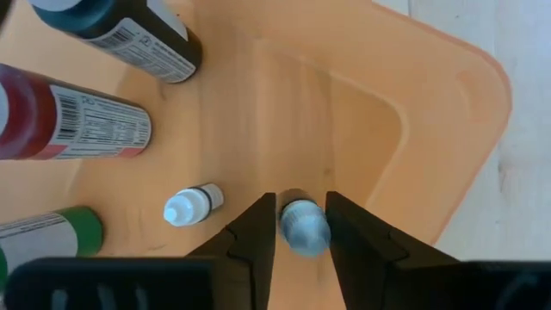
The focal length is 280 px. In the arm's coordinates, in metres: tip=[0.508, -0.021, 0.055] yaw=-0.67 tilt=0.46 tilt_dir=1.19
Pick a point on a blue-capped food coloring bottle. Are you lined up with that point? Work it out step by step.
Blue-capped food coloring bottle: at (303, 227)
Going straight down, the gripper lands at: (303, 206)
Gap right in the picture ~ 0.001 m
Gap up in the picture ~ -0.006 m
Picture right, in the arm's axes = (cos(yaw), sin(yaw)) = (cos(-0.67), sin(-0.67)) = (0.784, -0.621)
Picture up, in the arm's axes = (-sin(yaw), cos(yaw)) = (0.621, 0.784)
Move = gap right * picture right + gap up * picture up = 0.001 * (0.784, -0.621) + (-0.006) * (0.621, 0.784) = (-0.003, -0.005) m
Goal = tip + move = (0.508, -0.021) + (-0.003, -0.005) = (0.505, -0.026) m
Length of the move = sqrt((-0.003)**2 + (-0.005)**2) = 0.006 m
Lined up (within 0.02 m)? 0.006 < 0.02, so yes
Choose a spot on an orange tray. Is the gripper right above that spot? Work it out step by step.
Orange tray: at (430, 129)
Going straight down, the gripper lands at: (303, 206)
Gap right in the picture ~ 0.068 m
Gap up in the picture ~ 0.038 m
Picture right, in the arm's axes = (cos(yaw), sin(yaw)) = (cos(-0.67), sin(-0.67)) = (0.784, -0.621)
Picture up, in the arm's axes = (-sin(yaw), cos(yaw)) = (0.621, 0.784)
Move = gap right * picture right + gap up * picture up = 0.068 * (0.784, -0.621) + 0.038 * (0.621, 0.784) = (0.077, -0.012) m
Goal = tip + move = (0.508, -0.021) + (0.077, -0.012) = (0.585, -0.033) m
Length of the move = sqrt(0.077**2 + (-0.012)**2) = 0.078 m
Lined up (within 0.02 m)? 0.078 >= 0.02, so no
